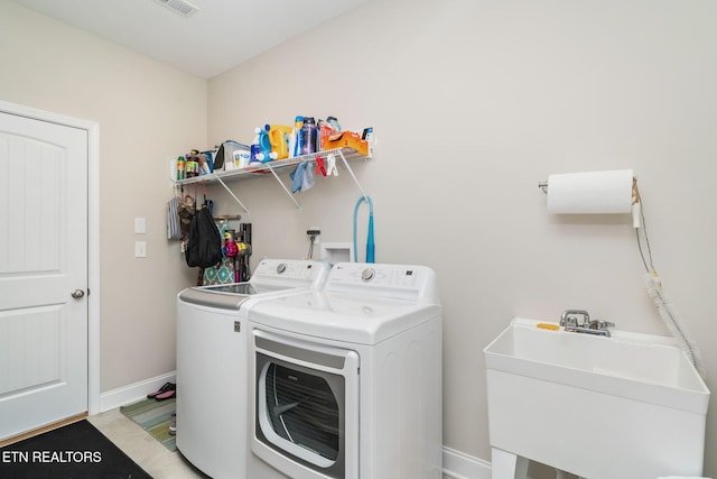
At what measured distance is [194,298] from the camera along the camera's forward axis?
6.06 feet

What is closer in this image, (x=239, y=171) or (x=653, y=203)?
(x=653, y=203)

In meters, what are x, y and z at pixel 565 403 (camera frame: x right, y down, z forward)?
(0.65, 0.52, 1.11)

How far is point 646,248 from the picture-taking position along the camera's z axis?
1.39 m

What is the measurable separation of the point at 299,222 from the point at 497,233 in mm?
1367

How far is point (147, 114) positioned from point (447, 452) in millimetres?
3167

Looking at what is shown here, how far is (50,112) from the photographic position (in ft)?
7.64

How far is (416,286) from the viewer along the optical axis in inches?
66.4

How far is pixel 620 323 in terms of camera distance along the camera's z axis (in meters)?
1.43

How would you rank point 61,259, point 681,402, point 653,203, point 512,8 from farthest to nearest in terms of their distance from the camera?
point 61,259, point 512,8, point 653,203, point 681,402

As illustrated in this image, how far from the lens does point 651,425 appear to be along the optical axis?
3.26 ft

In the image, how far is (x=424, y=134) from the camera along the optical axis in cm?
194

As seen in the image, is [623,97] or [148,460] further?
[148,460]

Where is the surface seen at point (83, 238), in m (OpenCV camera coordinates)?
(-1.94, -0.01, 2.48)

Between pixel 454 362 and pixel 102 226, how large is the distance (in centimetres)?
258

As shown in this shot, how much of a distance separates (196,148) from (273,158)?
4.38 feet

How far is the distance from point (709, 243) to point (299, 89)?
7.76 feet

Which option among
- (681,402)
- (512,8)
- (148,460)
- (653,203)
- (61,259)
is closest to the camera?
(681,402)

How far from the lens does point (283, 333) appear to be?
4.67ft

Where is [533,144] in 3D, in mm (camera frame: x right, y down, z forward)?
(807, -438, 1620)

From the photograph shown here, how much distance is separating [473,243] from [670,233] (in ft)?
2.47

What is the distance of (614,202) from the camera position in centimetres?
129

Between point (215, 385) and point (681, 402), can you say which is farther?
point (215, 385)
